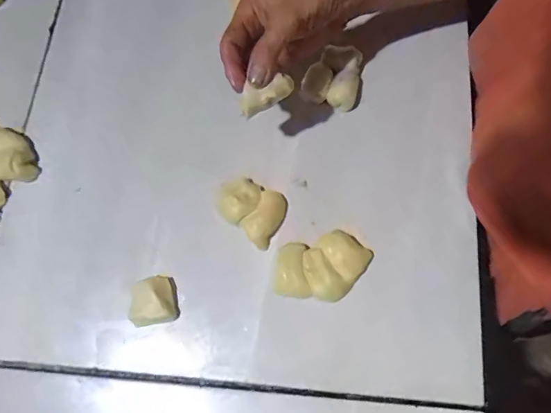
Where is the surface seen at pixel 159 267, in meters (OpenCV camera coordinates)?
(-0.116, 0.062, 0.427)

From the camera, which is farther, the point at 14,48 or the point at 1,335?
the point at 14,48

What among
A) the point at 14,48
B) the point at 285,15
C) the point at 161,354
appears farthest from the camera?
the point at 14,48

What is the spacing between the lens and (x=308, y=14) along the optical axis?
354mm

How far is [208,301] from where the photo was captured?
1.364ft

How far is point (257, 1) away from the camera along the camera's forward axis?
35.9 centimetres

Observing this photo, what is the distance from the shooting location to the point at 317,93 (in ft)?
1.484

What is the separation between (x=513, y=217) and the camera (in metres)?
0.353

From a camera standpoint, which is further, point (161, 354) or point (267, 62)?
point (161, 354)

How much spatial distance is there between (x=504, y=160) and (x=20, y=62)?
568 mm

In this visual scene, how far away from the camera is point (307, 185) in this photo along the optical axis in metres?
0.437

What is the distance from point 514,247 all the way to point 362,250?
0.135 meters

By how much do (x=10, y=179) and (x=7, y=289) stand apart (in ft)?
0.381

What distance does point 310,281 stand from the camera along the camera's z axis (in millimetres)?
384

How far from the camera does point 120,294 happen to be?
421mm

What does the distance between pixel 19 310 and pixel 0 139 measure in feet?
0.600

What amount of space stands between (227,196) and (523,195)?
0.883ft

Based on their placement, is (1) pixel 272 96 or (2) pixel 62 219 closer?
(1) pixel 272 96

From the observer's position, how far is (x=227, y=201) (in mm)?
424

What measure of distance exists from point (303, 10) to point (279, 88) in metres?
0.067

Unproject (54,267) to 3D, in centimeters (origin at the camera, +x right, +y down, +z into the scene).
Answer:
(-22.5, 6.2, 43.8)

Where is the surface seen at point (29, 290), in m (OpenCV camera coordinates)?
(-0.246, 0.084, 0.432)

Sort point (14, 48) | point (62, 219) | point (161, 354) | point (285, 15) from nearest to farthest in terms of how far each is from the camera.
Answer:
point (285, 15) < point (161, 354) < point (62, 219) < point (14, 48)
